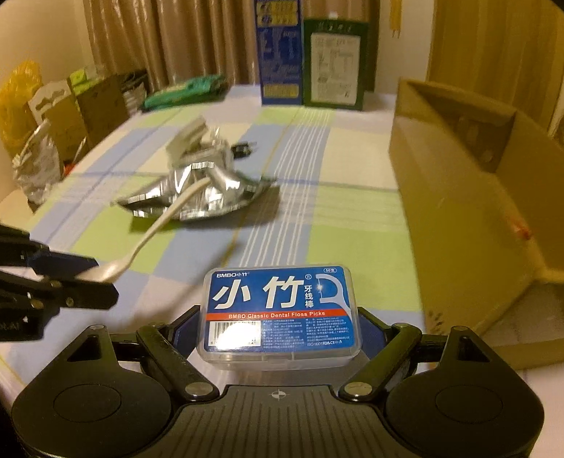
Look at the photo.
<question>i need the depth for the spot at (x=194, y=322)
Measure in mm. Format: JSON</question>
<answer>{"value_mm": 112}</answer>
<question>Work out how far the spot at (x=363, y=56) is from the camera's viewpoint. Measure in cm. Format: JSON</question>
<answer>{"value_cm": 43.1}</answer>
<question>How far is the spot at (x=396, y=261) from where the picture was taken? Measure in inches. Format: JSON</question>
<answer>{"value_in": 9.7}</answer>
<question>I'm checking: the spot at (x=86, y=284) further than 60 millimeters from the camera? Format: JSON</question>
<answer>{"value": true}</answer>
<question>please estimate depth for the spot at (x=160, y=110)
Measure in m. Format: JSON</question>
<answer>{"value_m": 0.594}</answer>
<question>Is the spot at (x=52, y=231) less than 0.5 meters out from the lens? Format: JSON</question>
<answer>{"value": true}</answer>
